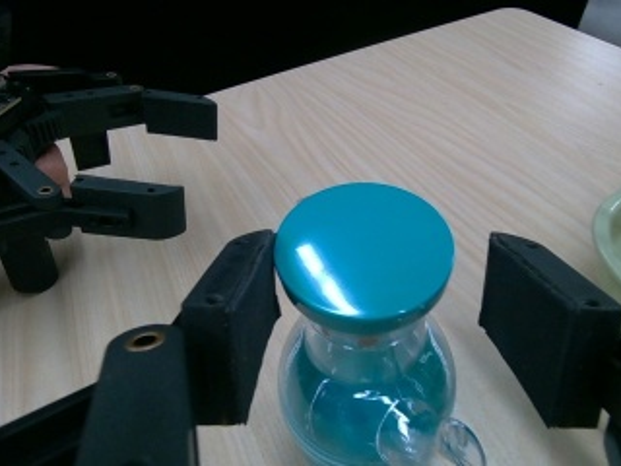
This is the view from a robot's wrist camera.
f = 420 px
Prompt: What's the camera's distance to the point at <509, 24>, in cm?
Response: ~45.8 cm

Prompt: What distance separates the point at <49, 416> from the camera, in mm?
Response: ~62 mm

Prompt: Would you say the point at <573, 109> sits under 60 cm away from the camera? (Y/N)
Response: Y

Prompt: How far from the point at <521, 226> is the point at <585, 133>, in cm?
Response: ~12.4 cm

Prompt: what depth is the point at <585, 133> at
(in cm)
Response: ~31.2 cm

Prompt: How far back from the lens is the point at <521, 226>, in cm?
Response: ~25.5 cm

